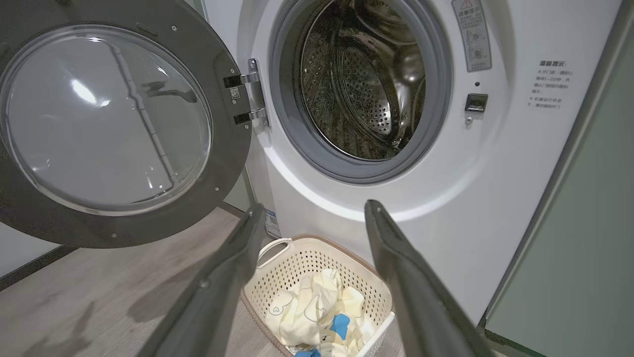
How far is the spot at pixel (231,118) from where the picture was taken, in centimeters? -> 49.5
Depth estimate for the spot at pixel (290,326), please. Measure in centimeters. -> 38.6
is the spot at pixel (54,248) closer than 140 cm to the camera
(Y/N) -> Y
